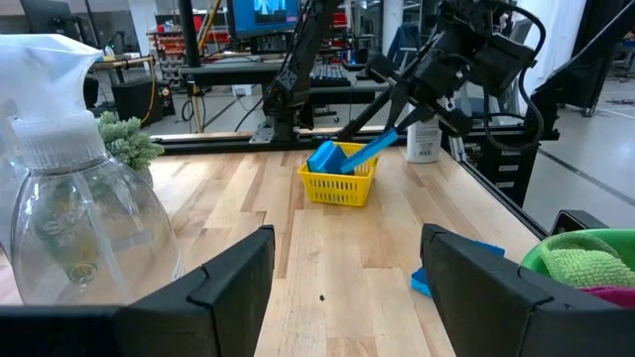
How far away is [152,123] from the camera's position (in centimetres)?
463.6

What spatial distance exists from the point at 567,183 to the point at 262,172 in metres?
3.006

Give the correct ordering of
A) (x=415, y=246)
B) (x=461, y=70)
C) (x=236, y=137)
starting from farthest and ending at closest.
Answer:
(x=236, y=137)
(x=461, y=70)
(x=415, y=246)

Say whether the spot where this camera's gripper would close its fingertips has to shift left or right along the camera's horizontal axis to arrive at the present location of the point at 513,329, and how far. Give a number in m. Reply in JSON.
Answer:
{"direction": "right", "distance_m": 0.028}

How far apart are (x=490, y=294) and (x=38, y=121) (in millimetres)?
195

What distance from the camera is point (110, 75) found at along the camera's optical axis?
4.801 meters

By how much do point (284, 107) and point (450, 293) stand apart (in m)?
0.671

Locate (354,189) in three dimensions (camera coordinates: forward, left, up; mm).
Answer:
(491, -52, -12)

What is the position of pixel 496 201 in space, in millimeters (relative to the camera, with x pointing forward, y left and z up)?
(503, -277, -32)

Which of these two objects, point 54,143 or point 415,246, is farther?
point 415,246

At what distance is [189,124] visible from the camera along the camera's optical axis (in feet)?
14.462

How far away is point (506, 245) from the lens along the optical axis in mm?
402

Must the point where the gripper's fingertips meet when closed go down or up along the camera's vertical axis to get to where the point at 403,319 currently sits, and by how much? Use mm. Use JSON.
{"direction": "down", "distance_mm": 113}

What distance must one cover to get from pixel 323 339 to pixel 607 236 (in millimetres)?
225

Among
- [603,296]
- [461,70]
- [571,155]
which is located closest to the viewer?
[603,296]

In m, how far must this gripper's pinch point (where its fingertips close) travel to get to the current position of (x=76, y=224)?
0.142

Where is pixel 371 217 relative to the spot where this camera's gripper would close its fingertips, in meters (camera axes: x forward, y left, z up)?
(0.365, -0.065, -0.034)

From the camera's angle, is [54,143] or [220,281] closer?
[220,281]

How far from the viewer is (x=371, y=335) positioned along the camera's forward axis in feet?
0.952

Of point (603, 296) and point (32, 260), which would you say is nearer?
point (603, 296)

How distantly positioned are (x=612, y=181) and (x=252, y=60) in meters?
3.101

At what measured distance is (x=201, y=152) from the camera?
0.768 metres

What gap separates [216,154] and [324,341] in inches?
22.33

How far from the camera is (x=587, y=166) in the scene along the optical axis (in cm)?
299.0

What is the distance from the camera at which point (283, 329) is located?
11.85 inches

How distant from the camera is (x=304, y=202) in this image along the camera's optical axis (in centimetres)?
52.5

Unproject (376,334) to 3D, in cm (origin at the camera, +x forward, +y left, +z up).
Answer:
(29.1, -5.1, -13.9)
